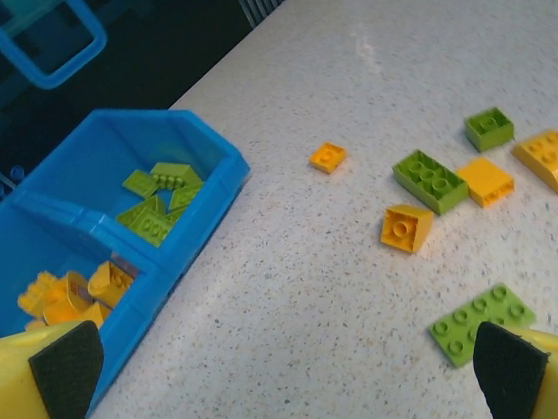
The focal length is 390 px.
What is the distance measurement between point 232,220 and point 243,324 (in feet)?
0.434

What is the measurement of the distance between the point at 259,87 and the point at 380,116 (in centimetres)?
23.7

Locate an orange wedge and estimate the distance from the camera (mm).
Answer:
[408, 228], 326 mm

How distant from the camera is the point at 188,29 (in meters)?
0.694

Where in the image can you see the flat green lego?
(480,317)

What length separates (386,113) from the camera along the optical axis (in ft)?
1.504

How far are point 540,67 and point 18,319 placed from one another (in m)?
0.669

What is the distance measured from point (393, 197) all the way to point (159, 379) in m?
0.277

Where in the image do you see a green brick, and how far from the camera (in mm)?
(429, 180), 345 mm

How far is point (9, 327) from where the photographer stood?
475 mm

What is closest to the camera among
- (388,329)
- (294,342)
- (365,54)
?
(388,329)

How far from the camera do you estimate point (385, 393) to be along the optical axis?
10.79 inches

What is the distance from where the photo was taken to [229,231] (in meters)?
0.441

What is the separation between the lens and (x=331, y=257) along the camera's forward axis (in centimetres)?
36.3

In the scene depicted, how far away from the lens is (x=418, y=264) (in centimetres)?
32.4

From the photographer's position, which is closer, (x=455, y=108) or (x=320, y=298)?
(x=320, y=298)

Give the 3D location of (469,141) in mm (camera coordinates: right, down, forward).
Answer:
(190, -68, 382)

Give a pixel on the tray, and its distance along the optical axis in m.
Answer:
(202,151), 0.451 m

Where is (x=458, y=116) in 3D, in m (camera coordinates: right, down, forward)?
(0.192, -0.099, 0.409)

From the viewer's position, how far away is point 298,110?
53.5 cm

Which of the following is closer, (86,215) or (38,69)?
(86,215)
